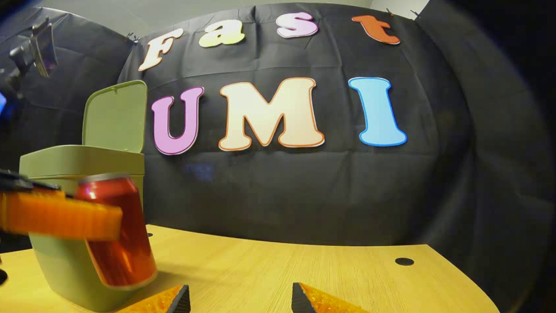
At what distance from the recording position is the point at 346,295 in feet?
0.994

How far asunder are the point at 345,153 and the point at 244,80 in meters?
0.501

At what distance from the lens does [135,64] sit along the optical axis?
97.9 centimetres

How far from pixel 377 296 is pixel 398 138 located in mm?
555

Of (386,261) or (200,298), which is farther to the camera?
(386,261)

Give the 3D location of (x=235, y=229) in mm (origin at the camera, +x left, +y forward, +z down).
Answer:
(151, 711, 301)

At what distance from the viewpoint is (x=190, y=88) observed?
0.845 meters

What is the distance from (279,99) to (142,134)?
510 millimetres

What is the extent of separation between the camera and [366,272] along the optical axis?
40.1 centimetres

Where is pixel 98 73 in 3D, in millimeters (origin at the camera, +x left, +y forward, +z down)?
(947, 750, -621)

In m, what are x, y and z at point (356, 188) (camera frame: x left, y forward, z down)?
(-0.259, 0.643, 0.107)

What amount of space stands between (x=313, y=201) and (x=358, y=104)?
0.420 meters

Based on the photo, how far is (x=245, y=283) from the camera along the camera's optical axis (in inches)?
14.17

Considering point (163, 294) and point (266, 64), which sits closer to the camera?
point (163, 294)

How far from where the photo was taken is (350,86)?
70.4cm

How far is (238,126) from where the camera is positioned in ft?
2.500

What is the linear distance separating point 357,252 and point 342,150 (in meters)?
0.368

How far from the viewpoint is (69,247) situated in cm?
14.2

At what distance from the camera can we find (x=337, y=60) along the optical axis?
734mm

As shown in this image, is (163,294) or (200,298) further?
(200,298)

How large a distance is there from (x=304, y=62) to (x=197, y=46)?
0.570 meters

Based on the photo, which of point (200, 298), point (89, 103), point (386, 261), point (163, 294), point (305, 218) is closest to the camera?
point (163, 294)

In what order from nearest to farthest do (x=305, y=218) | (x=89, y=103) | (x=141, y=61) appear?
(x=89, y=103) → (x=305, y=218) → (x=141, y=61)
